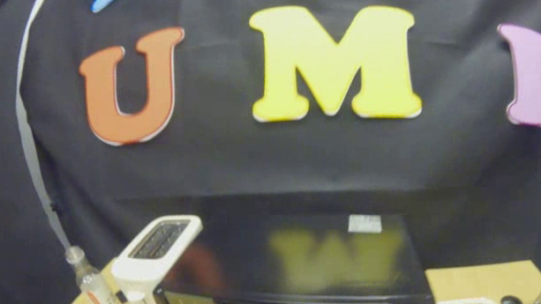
Input: Which of these two is further from the camera: the white toaster at <148, 261>, the toaster oven at <298, 278>? Reply in plain English.
Output: That would be the white toaster.
Input: In this picture, how far from the camera is point <349, 226>, in cm? Reply in plain English.
Output: 40.0 cm from the camera.
Input: what depth is point <412, 127> at
[cm] Reply in plain English.
Output: I'd say 55.0 cm.
Input: what is distance of point <295, 70> to the camera
[cm] Reply in plain English.
Output: Roughly 58.2 cm from the viewpoint.
Input: What's the depth of point <209, 112> in this frame, in cm? Reply in plain English.
Output: Around 62.0 cm.
